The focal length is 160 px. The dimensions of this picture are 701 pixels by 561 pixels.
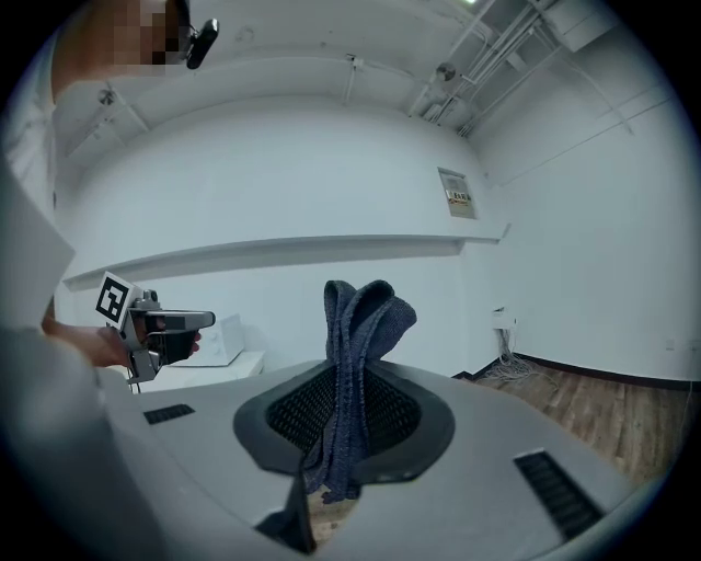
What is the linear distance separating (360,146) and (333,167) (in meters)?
0.35

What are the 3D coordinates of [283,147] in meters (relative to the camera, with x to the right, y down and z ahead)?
(-0.502, -1.011, 1.036)

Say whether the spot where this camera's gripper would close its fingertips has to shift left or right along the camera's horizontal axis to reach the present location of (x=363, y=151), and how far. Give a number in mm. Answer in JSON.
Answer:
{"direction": "right", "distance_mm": 131}

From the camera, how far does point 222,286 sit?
1.03 meters

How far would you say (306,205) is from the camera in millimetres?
1042

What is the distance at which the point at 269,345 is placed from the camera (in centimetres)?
107.2

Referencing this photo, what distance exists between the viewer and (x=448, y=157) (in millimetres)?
1362

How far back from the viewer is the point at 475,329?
52.91 inches

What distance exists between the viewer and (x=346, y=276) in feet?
3.96

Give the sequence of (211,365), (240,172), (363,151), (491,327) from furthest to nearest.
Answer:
1. (491,327)
2. (363,151)
3. (240,172)
4. (211,365)

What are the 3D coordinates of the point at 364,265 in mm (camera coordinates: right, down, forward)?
(122, -91, 1238)

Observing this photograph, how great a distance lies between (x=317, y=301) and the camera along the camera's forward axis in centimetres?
115.8

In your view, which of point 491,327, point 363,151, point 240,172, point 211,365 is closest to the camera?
point 211,365

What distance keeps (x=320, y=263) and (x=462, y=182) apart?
1.66m

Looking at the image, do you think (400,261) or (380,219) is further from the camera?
(400,261)

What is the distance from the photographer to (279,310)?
43.50 inches

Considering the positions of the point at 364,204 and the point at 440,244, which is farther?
the point at 440,244

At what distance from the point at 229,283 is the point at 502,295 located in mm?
2589

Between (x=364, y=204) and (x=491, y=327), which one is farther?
(x=491, y=327)

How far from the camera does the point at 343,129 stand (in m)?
1.15

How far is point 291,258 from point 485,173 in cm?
236.3

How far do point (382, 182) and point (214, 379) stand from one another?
161.4cm

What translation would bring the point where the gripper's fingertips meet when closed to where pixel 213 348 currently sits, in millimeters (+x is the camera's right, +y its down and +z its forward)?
(-689, 315, 567)

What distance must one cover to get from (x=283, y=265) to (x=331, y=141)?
1.07m

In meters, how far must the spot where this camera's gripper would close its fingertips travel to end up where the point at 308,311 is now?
1.09

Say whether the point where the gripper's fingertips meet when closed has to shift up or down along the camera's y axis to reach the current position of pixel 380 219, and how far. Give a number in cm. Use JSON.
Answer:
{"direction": "up", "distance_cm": 47.0}

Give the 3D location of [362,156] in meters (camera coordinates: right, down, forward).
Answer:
(0.113, -0.981, 1.155)
